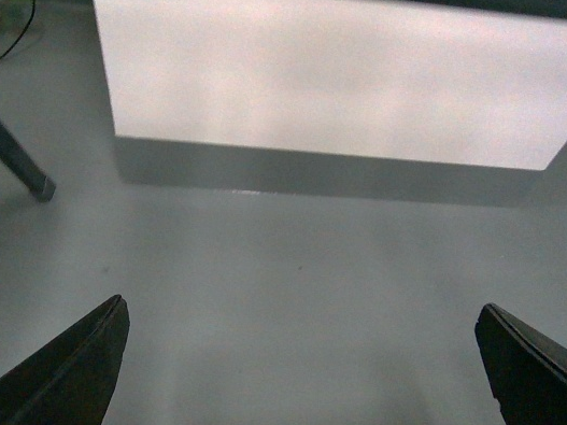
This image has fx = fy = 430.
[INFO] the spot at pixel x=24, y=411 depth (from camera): 2.4 inches.
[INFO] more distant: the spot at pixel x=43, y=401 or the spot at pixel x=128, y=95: The spot at pixel x=128, y=95.
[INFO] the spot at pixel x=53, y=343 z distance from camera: 2.9 inches.
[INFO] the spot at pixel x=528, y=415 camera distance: 3.3 inches.
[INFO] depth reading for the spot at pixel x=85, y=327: 3.2 inches.
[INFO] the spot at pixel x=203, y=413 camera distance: 24.3 inches.
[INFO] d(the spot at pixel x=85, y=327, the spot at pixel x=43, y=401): 0.7 inches.
